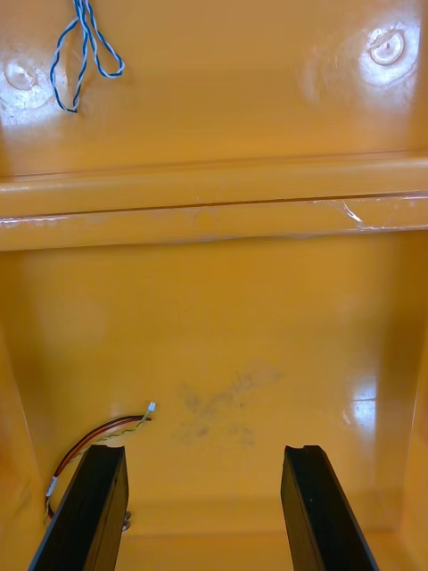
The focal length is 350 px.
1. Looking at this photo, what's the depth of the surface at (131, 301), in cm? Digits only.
24.0
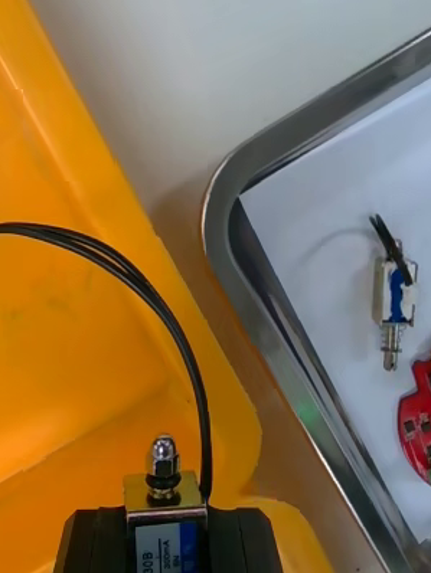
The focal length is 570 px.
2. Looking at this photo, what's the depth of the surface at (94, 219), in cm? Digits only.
17.0
